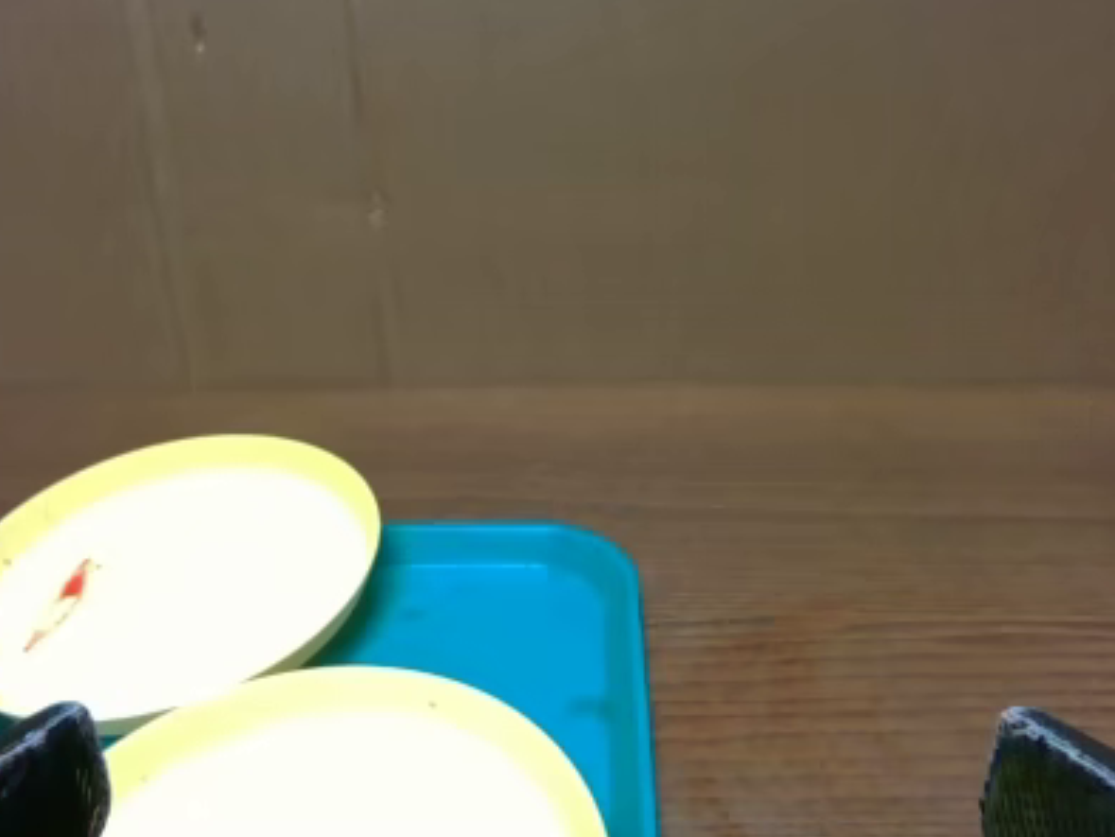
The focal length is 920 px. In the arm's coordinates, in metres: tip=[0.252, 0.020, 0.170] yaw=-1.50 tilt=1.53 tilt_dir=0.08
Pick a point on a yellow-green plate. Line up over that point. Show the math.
Yellow-green plate: at (353, 807)
Spot straight below the gripper: below the image
Error right in the image ≈ -0.072 m
Error up in the image ≈ 0.147 m
Image right, in the arm's axes = (cos(yaw), sin(yaw)) = (cos(-1.50), sin(-1.50)) = (0.071, -0.997)
Image up, in the arm's axes = (-sin(yaw), cos(yaw)) = (0.997, 0.071)
Move = error right × image right + error up × image up = -0.072 × (0.071, -0.997) + 0.147 × (0.997, 0.071) = (0.141, 0.082) m
Target = tip + move = (0.252, 0.020) + (0.141, 0.082) = (0.393, 0.102) m
Length of the move = √(0.141² + 0.082²) = 0.163 m
Lined up before moving (within 0.02 m)? 0.163 ≥ 0.02, so no
